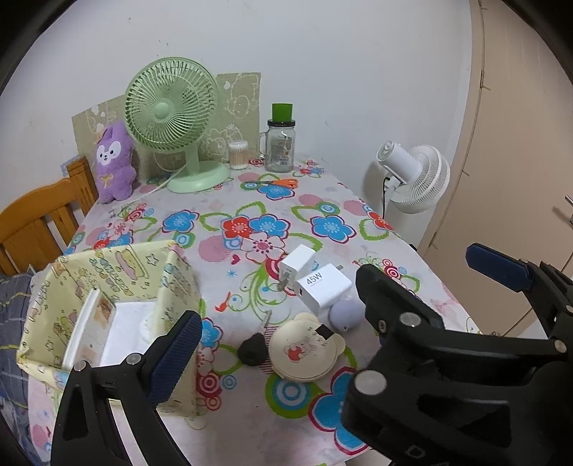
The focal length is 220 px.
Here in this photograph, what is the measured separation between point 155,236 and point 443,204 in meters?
1.37

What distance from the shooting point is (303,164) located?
0.63 metres

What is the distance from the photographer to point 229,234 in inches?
14.30

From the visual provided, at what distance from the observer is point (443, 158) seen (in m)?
0.59

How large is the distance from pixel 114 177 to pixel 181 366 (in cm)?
58.5

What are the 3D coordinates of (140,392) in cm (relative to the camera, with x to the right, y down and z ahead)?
(-4.9, 4.7, 4.9)

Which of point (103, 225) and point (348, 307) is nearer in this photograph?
point (348, 307)

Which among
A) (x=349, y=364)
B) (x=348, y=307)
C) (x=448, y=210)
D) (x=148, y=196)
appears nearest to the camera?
(x=349, y=364)

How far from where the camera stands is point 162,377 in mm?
66

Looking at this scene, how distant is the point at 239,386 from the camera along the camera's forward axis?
0.617ft

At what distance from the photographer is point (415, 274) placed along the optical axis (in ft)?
1.03

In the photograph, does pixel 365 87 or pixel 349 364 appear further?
pixel 365 87

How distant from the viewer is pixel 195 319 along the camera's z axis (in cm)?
10.4

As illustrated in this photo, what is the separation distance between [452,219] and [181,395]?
139.0 centimetres

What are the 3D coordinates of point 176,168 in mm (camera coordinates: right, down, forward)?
(-347, -253, 582)

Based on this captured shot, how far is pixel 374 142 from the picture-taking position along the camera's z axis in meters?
0.75

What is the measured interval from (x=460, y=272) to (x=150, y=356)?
1447 mm

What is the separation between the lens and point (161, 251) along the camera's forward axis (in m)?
0.20

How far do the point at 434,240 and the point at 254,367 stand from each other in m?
1.38

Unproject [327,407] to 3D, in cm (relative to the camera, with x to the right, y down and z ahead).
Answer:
(3.9, 15.5, 17.5)

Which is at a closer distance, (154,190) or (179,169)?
(154,190)

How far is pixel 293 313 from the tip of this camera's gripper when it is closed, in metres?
0.14

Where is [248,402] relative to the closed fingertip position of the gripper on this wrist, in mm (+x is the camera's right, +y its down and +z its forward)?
(-40, 114, 45)

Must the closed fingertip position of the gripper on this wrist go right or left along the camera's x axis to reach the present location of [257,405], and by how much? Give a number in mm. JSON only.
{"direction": "left", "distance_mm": 30}

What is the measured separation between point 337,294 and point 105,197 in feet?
2.06

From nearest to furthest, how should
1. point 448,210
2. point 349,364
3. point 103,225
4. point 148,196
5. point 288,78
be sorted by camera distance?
point 349,364 < point 103,225 < point 148,196 < point 288,78 < point 448,210

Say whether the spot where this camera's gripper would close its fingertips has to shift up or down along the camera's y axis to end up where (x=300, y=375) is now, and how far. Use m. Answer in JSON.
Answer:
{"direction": "down", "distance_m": 0.090}
